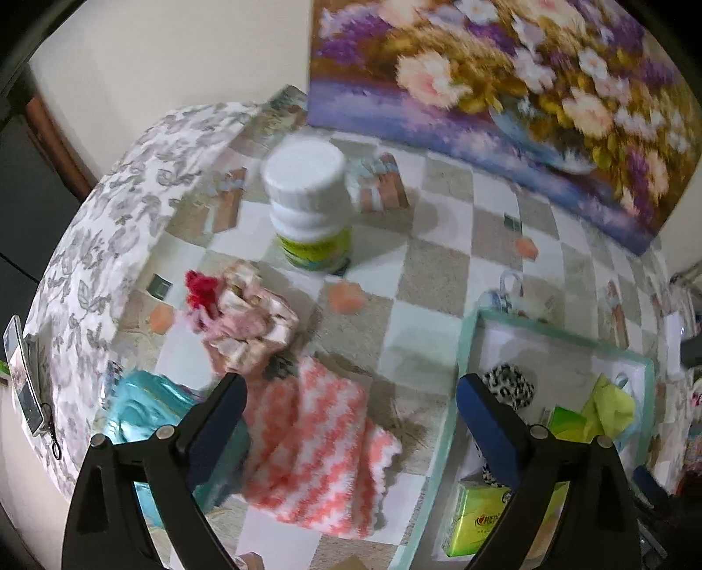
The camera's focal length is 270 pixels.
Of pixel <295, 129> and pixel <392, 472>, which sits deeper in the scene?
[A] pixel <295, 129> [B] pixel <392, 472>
[A] pixel <295, 129>
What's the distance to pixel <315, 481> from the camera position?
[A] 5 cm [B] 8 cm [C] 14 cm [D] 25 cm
[C] 14 cm
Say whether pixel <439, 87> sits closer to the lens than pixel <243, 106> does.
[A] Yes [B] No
[A] Yes
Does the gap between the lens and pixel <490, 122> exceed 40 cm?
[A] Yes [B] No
[B] No
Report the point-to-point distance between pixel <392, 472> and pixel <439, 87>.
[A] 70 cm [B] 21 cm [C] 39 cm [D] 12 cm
[C] 39 cm
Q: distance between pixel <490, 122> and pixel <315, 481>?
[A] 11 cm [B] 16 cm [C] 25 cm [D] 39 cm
[D] 39 cm
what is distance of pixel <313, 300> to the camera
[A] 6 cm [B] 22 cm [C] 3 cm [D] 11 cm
[B] 22 cm
